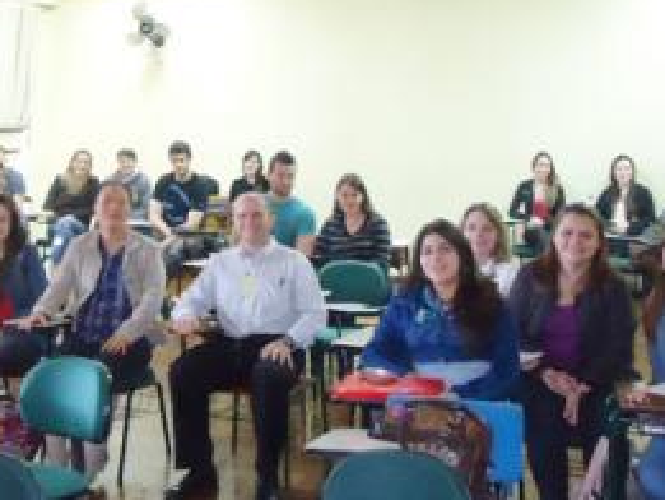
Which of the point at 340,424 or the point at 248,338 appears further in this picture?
the point at 340,424

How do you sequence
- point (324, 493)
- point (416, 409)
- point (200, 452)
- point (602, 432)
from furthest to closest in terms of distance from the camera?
point (200, 452)
point (602, 432)
point (416, 409)
point (324, 493)

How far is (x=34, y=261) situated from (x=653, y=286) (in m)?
2.97

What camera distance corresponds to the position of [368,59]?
39.9 feet

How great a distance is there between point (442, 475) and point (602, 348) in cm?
183

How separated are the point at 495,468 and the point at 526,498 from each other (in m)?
1.82

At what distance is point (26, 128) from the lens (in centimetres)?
1245

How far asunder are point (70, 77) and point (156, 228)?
352cm

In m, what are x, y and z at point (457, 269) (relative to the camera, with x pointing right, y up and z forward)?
(0.45, -0.06, 4.57)

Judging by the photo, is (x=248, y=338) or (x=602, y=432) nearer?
(x=602, y=432)

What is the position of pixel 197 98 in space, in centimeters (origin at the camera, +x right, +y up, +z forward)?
(-144, 162, 1269)

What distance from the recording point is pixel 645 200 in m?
11.1

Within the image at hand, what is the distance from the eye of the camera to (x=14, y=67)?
12252 millimetres

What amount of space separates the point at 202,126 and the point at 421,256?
8367 millimetres

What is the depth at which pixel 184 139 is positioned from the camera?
1276 cm

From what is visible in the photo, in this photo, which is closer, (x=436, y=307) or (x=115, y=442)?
(x=436, y=307)

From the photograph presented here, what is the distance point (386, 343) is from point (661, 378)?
972 mm

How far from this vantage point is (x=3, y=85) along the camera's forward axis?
1205 cm

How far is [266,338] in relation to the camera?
5.42 metres

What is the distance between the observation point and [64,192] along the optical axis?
10735 millimetres

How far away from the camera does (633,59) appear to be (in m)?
11.5

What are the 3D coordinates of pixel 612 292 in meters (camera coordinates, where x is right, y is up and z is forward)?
(1.03, -0.14, 4.72)

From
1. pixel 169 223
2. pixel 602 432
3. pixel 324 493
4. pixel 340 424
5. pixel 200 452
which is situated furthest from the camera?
pixel 169 223
